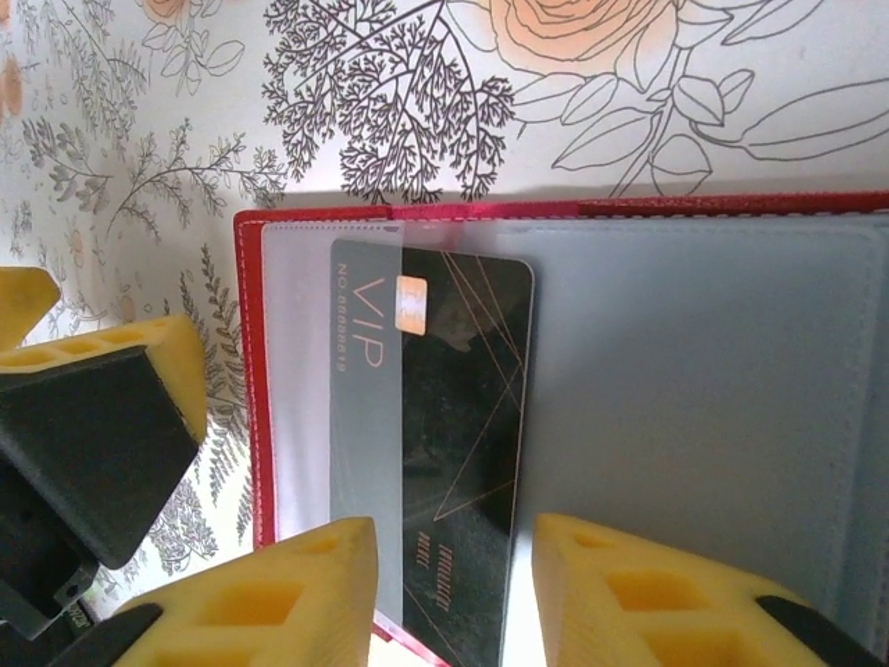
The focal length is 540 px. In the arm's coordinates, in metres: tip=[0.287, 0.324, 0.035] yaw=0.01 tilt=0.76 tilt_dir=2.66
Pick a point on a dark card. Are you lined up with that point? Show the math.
Dark card: at (431, 327)
Spot straight below the gripper: (502, 511)
Gap right in the image ~ -0.017 m
Gap up in the image ~ 0.035 m
Image right, in the arm's axes = (cos(yaw), sin(yaw)) = (cos(0.01), sin(0.01)) = (1.000, 0.010)
Image up, in the arm's axes = (-sin(yaw), cos(yaw)) = (-0.010, 1.000)
Move = gap right * image right + gap up * image up = -0.017 * (1.000, 0.010) + 0.035 * (-0.010, 1.000) = (-0.017, 0.035) m
Target = tip + move = (0.287, 0.324) + (-0.017, 0.035) = (0.270, 0.359) m
Distance to move = sqrt((-0.017)**2 + 0.035**2) = 0.039 m
Lined up (within 0.02 m)? 0.039 >= 0.02, so no
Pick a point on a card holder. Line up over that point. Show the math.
Card holder: at (709, 403)
Spot straight below the gripper: (502, 511)
Gap right in the image ~ 0.036 m
Gap up in the image ~ 0.026 m
Image right, in the arm's axes = (cos(yaw), sin(yaw)) = (cos(0.01), sin(0.01)) = (1.000, 0.010)
Image up, in the arm's axes = (-sin(yaw), cos(yaw)) = (-0.010, 1.000)
Move = gap right * image right + gap up * image up = 0.036 * (1.000, 0.010) + 0.026 * (-0.010, 1.000) = (0.036, 0.026) m
Target = tip + move = (0.287, 0.324) + (0.036, 0.026) = (0.323, 0.350) m
Distance to move = sqrt(0.036**2 + 0.026**2) = 0.044 m
Lined up to begin with (within 0.02 m)? 0.044 >= 0.02, so no
